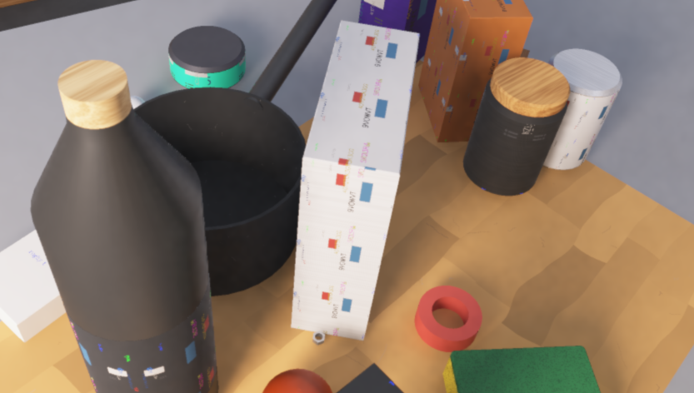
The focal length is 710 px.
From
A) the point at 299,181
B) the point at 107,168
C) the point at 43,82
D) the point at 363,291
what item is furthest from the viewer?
the point at 43,82

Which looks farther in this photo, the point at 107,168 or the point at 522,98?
the point at 522,98

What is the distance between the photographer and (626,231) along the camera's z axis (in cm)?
71.2

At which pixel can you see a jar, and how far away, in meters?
(516, 126), 0.652 meters

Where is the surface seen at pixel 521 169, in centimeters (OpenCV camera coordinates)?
(17.1, -2.6, 69.2)

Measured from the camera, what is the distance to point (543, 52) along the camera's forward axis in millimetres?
904

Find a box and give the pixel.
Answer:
(351, 177)

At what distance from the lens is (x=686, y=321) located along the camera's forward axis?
645 mm

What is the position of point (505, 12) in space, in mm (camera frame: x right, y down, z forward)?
(148, -172, 663)

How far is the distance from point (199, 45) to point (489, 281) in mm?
409

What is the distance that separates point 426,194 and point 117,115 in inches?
17.27

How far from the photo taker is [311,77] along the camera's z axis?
0.827 m

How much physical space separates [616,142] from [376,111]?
0.427 meters

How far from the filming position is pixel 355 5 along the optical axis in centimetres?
93.5

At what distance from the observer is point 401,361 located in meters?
0.590

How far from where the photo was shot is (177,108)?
0.657 meters

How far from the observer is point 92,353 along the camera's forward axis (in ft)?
1.411

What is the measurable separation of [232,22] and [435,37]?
10.72 inches

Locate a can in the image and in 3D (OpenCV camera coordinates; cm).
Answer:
(207, 57), at (-15.4, -15.2, 77.7)
